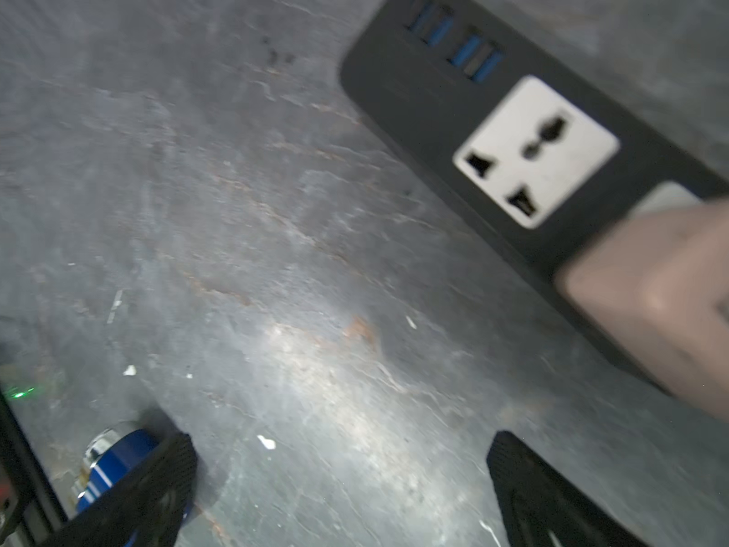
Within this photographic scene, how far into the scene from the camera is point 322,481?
6.24 inches

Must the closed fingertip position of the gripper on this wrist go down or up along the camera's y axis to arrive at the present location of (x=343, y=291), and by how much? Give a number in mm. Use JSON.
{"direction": "up", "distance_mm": 42}

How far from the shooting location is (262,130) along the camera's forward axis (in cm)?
17.0

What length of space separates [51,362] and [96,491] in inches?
5.20

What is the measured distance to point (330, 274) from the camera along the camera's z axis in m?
0.157

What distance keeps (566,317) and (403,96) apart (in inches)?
3.88

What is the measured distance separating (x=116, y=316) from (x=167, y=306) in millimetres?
52

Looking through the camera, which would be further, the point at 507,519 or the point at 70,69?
the point at 70,69

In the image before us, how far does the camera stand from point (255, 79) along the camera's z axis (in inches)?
6.73

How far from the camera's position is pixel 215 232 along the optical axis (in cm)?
18.0

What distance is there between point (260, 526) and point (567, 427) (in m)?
0.165

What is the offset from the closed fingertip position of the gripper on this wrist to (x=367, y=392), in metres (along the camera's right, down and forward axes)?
(0.008, 0.004, 0.056)

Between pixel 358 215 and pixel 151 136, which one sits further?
pixel 151 136

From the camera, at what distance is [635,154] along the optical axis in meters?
0.096

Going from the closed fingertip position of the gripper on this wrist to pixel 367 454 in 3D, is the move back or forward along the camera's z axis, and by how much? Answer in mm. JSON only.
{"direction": "forward", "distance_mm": 56}

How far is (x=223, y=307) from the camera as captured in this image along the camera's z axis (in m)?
0.178

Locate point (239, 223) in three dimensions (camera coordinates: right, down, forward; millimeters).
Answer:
(-74, -27, 174)

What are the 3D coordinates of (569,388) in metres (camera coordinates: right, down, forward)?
(0.080, 0.042, 0.127)

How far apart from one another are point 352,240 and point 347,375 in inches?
2.50

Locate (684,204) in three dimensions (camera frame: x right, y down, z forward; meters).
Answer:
(0.089, -0.018, 0.092)

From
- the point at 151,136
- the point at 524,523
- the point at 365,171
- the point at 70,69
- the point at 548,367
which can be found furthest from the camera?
the point at 70,69

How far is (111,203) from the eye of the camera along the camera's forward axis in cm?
20.9

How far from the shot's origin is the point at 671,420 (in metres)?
0.118

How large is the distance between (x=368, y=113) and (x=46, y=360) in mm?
315

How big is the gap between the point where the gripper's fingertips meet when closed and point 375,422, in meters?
0.059

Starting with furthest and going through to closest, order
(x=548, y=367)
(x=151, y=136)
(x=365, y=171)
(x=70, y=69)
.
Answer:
1. (x=70, y=69)
2. (x=151, y=136)
3. (x=365, y=171)
4. (x=548, y=367)
